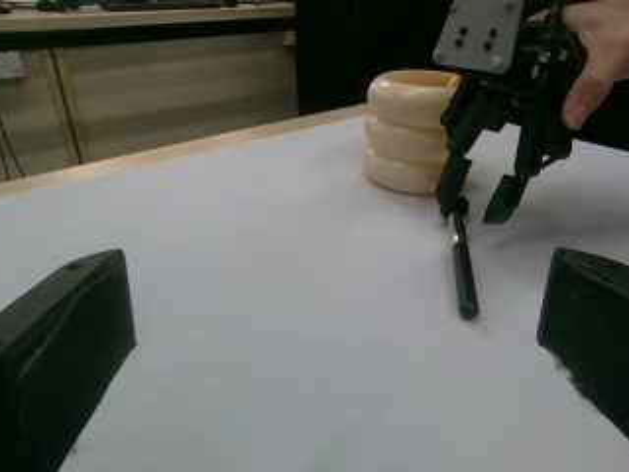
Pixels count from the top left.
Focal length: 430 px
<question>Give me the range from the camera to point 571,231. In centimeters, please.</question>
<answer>About 36.3 centimeters.</answer>
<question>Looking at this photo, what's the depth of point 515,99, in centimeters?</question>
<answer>About 30.5 centimeters.</answer>
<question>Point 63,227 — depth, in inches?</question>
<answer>About 13.3 inches.</answer>
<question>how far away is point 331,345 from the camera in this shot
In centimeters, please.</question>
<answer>About 24.2 centimeters.</answer>
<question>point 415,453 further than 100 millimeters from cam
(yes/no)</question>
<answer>Yes.</answer>
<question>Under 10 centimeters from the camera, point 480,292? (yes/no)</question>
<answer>No.</answer>
